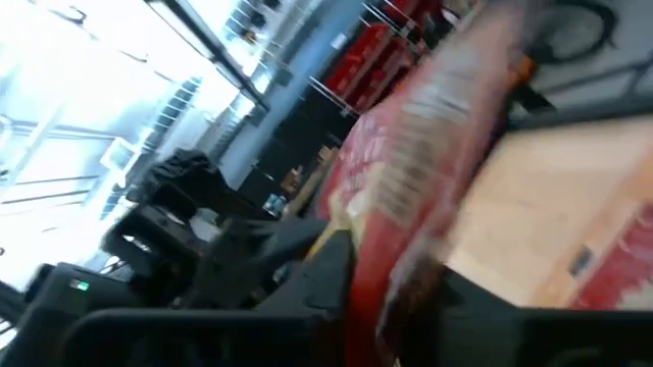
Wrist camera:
point [64, 208] camera distance:
3.71m
point [33, 116] camera distance:
2.90m
point [332, 276] camera distance:
0.07m
point [11, 264] camera distance:
3.46m
point [281, 31] camera distance:
4.44m
point [389, 17] camera distance:
3.98m
distance from point [389, 17] to point [281, 31]:
1.46m
Euclidean point [64, 208]–point [33, 116]:
1.25m
